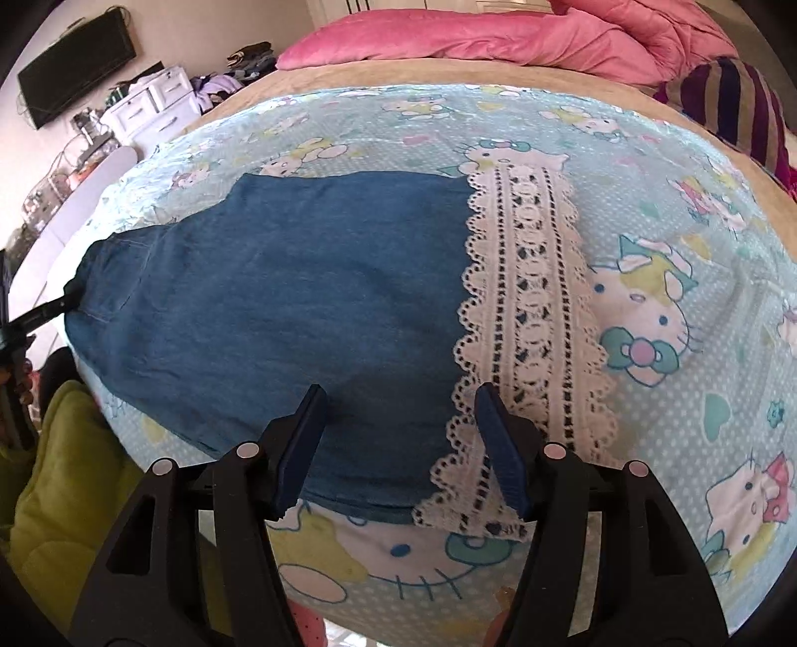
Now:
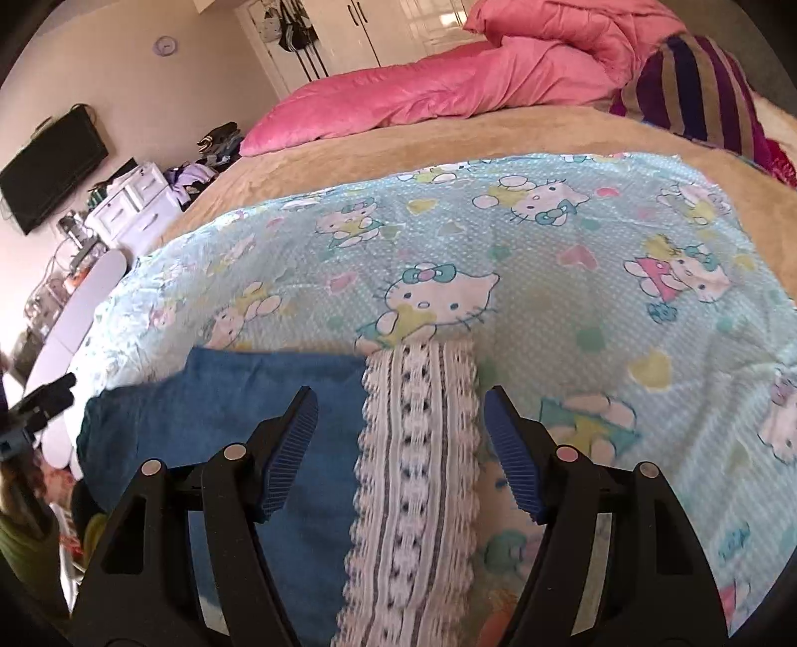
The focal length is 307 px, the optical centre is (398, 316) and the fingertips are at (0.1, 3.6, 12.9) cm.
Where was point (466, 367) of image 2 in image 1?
[566, 183]
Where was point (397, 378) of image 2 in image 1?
[506, 180]
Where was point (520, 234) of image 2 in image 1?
[582, 139]
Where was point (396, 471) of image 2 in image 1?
[512, 248]
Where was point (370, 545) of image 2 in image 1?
[485, 326]
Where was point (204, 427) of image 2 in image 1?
[247, 240]
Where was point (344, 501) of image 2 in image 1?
[450, 280]
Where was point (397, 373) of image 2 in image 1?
[505, 176]
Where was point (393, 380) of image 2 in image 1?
[502, 180]
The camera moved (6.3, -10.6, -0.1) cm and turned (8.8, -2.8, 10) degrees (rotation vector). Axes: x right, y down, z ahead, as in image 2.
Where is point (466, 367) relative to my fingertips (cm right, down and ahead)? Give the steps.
In image 1: (566, 183)
Lens distortion: too large to triangulate
Depth ~ 17.4 cm
Right of the camera = (x - centre x) * depth / focal length = (466 - 398) * 17.4 / 307 = 3.9 cm
Down from the camera = (y - centre y) * depth / focal length = (367 - 316) * 17.4 / 307 = 2.9 cm
Offset = (right, down, depth) - fingertips = (3.9, 2.9, 17.4) - (0.1, 3.6, 12.9) = (3.8, -0.7, 4.5) cm
Between the fingers? no
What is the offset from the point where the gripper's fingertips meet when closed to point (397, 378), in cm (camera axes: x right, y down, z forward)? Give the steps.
In image 1: (506, 180)
Lens distortion: too large to triangulate
Depth ~ 18.1 cm
Right of the camera = (x - centre x) * depth / focal length = (397 - 398) * 18.1 / 307 = -0.1 cm
Down from the camera = (y - centre y) * depth / focal length = (378 - 316) * 18.1 / 307 = 3.7 cm
Offset = (right, down, depth) - fingertips = (-0.1, 3.7, 18.1) - (0.1, 3.6, 12.9) = (-0.2, 0.1, 5.2) cm
Between the fingers? no
